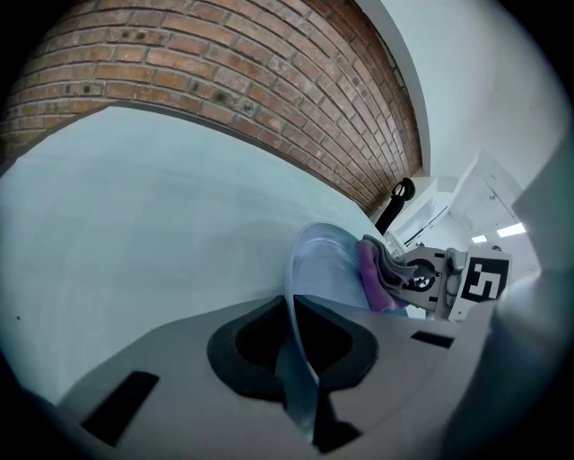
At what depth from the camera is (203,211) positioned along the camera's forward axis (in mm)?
132

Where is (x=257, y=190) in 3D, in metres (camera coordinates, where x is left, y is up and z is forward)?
(0.049, 0.065, 0.222)

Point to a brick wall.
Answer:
[224, 80]

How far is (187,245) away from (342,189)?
891 mm

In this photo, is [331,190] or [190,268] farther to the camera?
[331,190]

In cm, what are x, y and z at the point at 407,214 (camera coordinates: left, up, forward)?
(-183.5, 21.5, 165.2)

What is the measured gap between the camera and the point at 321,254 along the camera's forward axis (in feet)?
0.542

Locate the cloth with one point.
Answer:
(378, 274)

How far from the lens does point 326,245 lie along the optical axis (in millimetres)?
181

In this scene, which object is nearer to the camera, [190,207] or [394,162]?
[190,207]

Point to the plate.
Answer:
(326, 270)

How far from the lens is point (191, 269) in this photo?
0.303 feet

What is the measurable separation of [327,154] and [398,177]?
2.742ft

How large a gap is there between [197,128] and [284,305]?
0.400 m

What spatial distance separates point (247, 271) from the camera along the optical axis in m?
0.122

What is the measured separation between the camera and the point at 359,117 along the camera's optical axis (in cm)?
47.7

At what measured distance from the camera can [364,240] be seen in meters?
0.191

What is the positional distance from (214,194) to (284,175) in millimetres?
224

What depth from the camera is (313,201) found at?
0.336 meters

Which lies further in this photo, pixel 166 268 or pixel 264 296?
pixel 264 296
